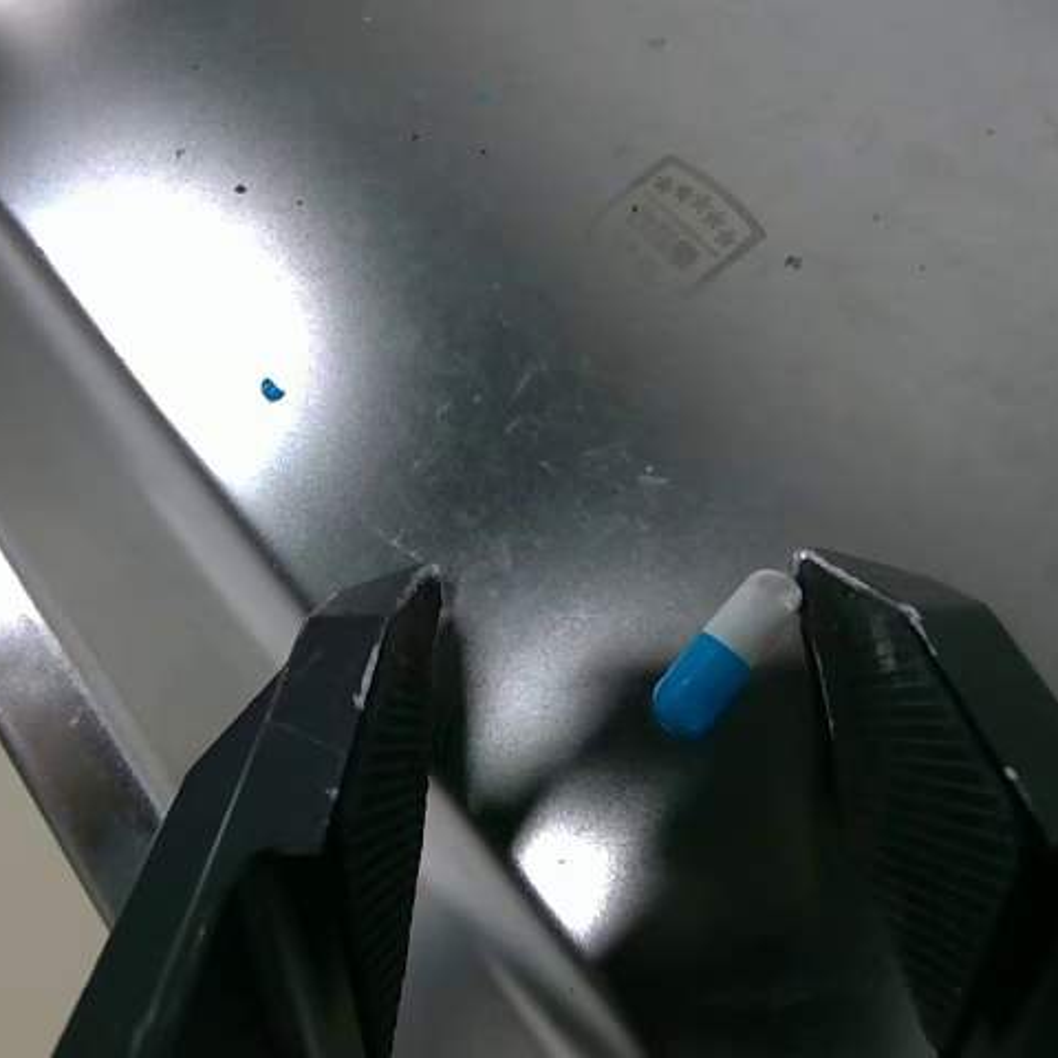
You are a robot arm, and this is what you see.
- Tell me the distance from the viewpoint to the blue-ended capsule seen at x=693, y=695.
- 9.7cm.
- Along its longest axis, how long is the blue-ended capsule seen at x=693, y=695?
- 2.3cm.
